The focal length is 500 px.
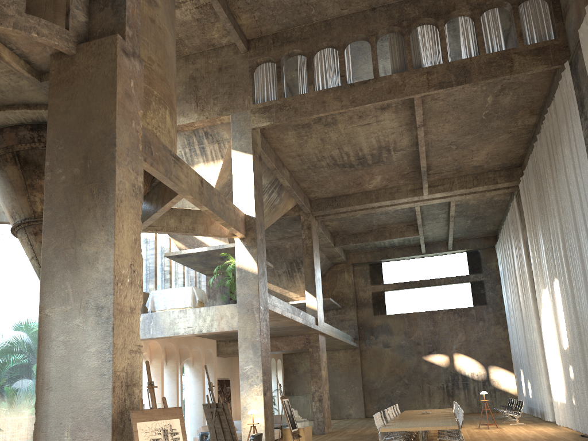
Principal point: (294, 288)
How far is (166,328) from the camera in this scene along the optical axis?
45.7ft

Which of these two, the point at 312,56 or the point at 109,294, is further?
the point at 312,56

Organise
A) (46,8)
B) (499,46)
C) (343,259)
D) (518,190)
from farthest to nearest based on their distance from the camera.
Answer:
(343,259) > (518,190) > (499,46) > (46,8)

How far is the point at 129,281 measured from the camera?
6.40 meters

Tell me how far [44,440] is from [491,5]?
13.7 m

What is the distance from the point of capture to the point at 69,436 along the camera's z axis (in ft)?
19.3

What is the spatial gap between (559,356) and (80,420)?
47.2 ft

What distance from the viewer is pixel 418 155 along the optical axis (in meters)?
17.4

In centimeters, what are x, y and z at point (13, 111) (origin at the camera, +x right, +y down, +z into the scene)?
(-454, -287, 816)

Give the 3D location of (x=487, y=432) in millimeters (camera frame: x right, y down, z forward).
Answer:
(6236, 4631, 16238)

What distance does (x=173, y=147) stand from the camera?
10.1 meters

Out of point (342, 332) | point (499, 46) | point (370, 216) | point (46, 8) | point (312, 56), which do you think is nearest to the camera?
point (46, 8)

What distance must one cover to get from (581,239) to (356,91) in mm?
6669

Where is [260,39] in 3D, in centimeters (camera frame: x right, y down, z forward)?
(-94, -707, 1430)

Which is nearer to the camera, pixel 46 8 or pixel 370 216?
pixel 46 8

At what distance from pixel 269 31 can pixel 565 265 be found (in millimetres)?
10332

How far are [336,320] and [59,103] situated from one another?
76.5 ft

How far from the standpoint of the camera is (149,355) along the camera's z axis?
53.0ft

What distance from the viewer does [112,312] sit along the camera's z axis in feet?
19.8

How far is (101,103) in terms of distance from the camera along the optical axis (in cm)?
664

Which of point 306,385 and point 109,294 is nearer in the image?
point 109,294

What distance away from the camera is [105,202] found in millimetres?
6335

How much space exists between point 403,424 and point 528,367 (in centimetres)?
1159
